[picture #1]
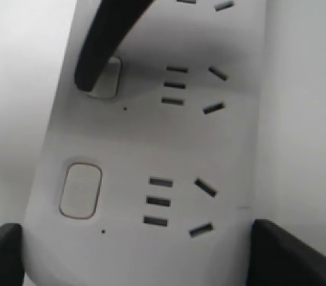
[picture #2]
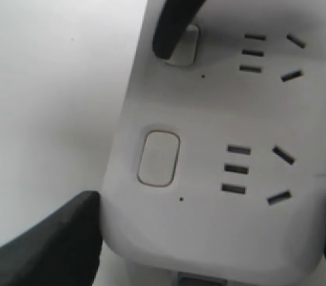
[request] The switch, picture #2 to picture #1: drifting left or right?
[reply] Left.
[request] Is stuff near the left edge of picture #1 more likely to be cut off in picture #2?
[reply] No.
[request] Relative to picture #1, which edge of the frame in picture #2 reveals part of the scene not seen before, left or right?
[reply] Left.
